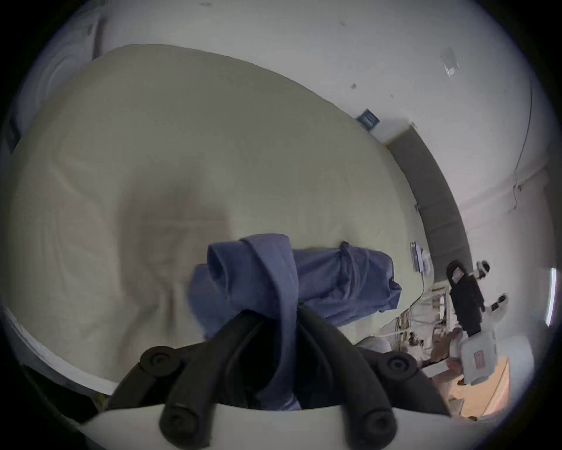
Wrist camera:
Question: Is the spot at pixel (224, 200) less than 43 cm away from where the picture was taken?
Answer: yep

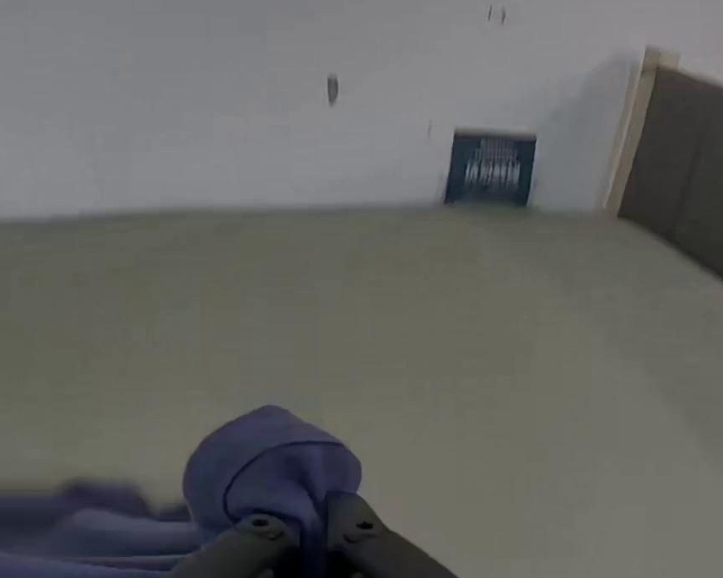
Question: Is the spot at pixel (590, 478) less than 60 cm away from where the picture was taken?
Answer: yep

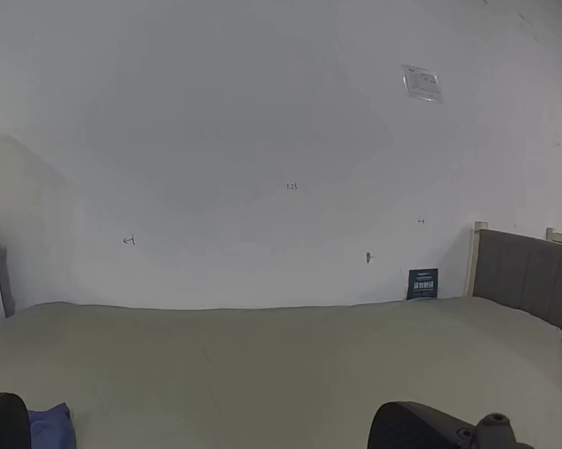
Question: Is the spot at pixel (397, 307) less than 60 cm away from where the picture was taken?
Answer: nope

